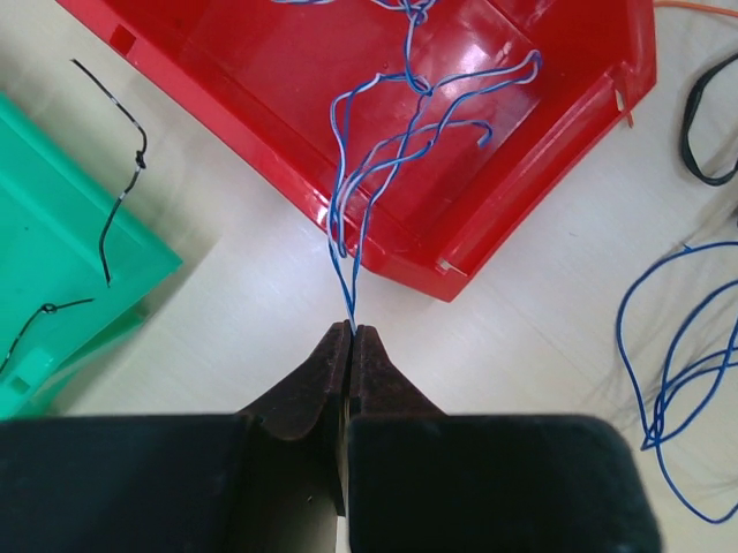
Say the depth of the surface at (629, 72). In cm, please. 15.7 centimetres
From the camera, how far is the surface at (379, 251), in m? 0.149 metres
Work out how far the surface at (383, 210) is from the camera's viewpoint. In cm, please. 21.6 centimetres
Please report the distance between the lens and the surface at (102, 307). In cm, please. 17.9 centimetres
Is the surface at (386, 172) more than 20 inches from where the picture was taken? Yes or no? no
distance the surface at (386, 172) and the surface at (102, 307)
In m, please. 0.135 metres
